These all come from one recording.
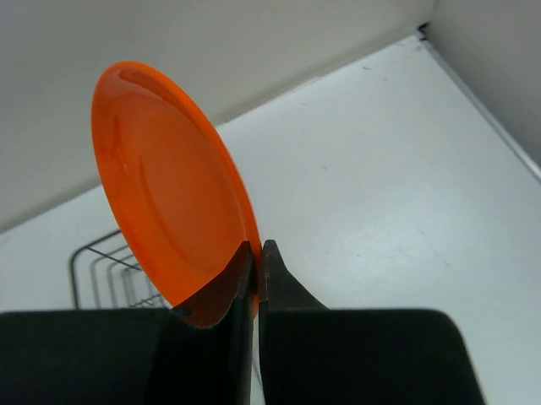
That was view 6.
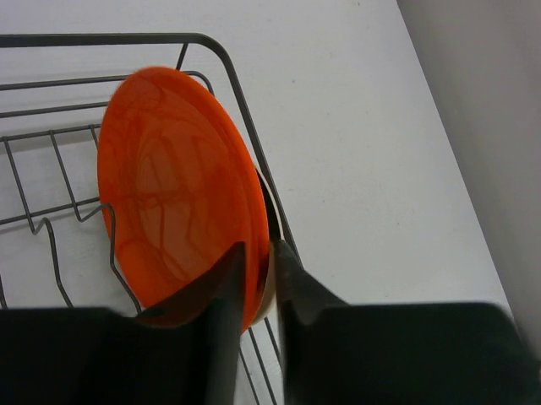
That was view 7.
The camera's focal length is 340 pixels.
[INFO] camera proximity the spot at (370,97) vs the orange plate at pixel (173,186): the orange plate at pixel (173,186)
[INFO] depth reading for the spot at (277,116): 0.393 meters
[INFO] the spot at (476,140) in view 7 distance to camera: 0.556 meters
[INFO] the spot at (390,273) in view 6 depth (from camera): 0.481 meters
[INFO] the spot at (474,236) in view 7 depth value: 0.527 meters
